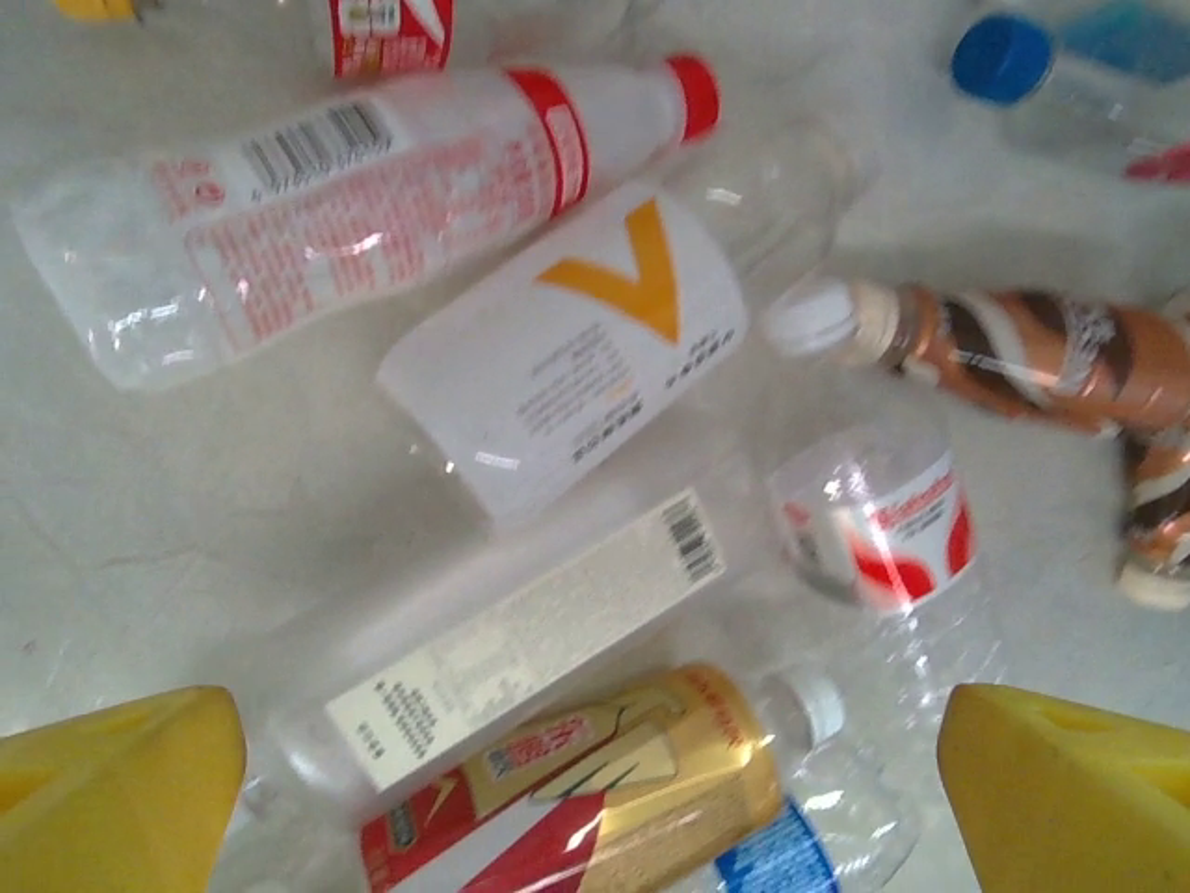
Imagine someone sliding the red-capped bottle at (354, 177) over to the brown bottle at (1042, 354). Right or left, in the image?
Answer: Right.
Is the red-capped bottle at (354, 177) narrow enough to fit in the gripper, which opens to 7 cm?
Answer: Yes.
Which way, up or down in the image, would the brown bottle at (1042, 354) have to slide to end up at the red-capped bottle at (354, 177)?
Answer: Up.
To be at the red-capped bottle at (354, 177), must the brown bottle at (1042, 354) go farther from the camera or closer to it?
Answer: Closer.
